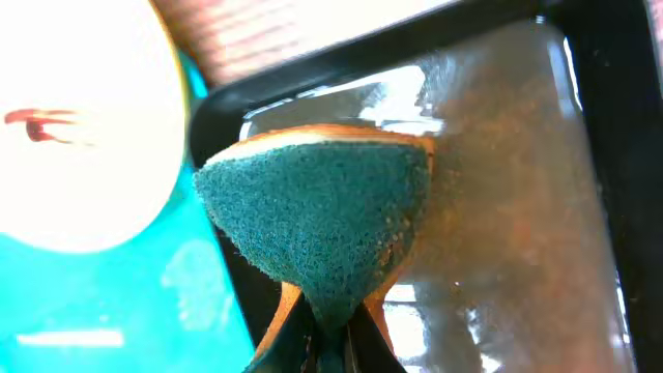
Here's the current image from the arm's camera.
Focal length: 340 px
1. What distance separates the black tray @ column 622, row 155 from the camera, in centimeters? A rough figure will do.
Roughly 14 cm from the viewpoint.
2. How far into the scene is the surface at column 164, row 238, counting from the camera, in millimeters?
Roughly 214 mm.
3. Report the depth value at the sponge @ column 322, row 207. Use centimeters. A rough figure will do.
Maybe 7 cm.
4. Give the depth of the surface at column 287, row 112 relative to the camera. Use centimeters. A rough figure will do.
Looks like 18 cm.
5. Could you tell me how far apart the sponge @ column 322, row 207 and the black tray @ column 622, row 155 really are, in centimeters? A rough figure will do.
It's about 14 cm.
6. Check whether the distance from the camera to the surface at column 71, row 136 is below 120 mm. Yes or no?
No
